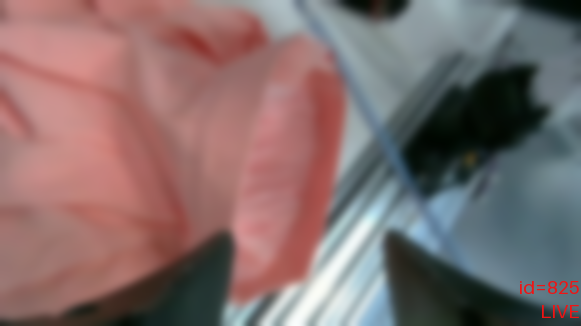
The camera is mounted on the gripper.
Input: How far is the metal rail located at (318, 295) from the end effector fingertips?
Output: 26.8 centimetres
